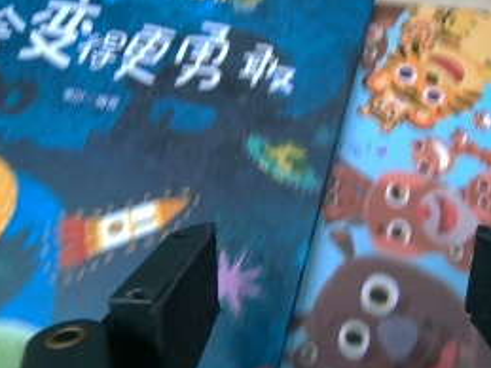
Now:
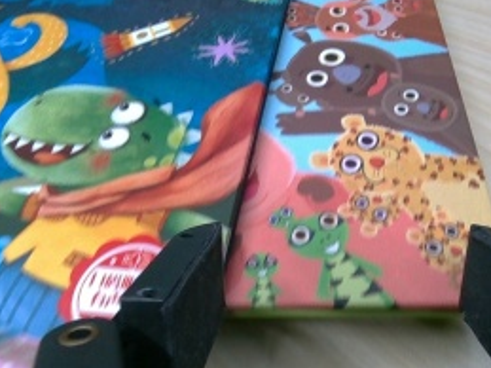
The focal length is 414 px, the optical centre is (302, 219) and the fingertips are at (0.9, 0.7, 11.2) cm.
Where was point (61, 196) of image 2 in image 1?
out of view
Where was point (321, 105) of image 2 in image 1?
out of view
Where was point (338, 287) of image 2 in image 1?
out of view
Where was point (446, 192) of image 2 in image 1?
out of view
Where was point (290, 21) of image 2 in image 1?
[329, 206]
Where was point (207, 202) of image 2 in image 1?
out of view
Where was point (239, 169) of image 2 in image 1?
out of view
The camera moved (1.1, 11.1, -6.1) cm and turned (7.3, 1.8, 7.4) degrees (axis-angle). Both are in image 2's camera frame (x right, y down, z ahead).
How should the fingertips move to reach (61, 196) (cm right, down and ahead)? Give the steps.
Same point in image 1: out of view, so can't triangulate
Estimated depth ≈ 13.5 cm
Right of the camera = (x - centre x) × depth / focal length = (61 - 302) × 13.5 / 414 = -7.9 cm
Down from the camera = (y - centre y) × depth / focal length = (196 - 219) × 13.5 / 414 = -0.8 cm
Offset = (right, down, depth) - fingertips = (-7.9, -0.8, 13.5) - (0.9, 0.7, 11.2) = (-8.8, -1.5, 2.3) cm
Between the fingers? no
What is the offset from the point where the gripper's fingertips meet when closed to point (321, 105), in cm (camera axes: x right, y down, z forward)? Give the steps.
Same point in image 1: out of view, so can't triangulate
Estimated depth ≈ 17.2 cm
Right of the camera = (x - centre x) × depth / focal length = (321 - 302) × 17.2 / 414 = 0.8 cm
Down from the camera = (y - centre y) × depth / focal length = (105 - 219) × 17.2 / 414 = -4.7 cm
Offset = (right, down, depth) - fingertips = (0.8, -4.7, 17.2) - (0.9, 0.7, 11.2) = (-0.1, -5.4, 6.0) cm
Between the fingers? no
